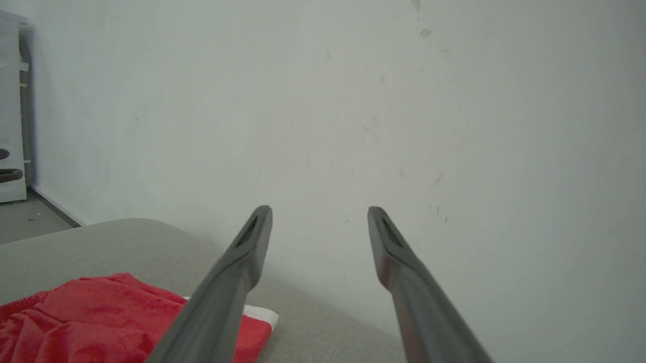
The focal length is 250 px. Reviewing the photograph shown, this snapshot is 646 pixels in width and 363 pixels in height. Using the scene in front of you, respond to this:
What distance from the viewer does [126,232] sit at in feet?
1.597

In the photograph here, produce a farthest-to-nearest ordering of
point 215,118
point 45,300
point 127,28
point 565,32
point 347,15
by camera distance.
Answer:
point 127,28 → point 215,118 → point 347,15 → point 565,32 → point 45,300

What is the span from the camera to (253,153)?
2.025 feet

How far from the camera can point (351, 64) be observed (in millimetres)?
487

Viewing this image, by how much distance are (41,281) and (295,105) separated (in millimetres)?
498

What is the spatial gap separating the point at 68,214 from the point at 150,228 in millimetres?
1073

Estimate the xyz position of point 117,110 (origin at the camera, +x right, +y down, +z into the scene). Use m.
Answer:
(-0.700, -0.243, 0.833)

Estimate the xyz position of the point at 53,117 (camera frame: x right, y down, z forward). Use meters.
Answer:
(-1.210, -0.290, 1.065)

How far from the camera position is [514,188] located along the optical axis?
0.401m

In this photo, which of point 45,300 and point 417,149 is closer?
point 45,300

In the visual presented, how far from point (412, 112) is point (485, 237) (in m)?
0.250

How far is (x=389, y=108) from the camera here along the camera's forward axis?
46.7 cm

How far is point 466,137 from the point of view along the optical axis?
0.421 m

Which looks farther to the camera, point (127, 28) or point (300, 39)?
point (127, 28)

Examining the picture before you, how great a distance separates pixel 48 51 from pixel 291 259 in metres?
1.398

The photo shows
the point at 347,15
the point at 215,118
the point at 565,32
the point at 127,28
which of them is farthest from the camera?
the point at 127,28

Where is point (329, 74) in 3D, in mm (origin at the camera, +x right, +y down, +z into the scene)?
(13, -217, 508)

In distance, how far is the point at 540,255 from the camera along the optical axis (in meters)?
0.398

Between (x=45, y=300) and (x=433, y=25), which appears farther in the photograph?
(x=433, y=25)

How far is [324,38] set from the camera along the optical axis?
19.78 inches

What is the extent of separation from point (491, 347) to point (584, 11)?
1.849ft

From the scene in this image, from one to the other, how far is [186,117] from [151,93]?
0.169 metres

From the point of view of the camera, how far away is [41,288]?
1.006 ft
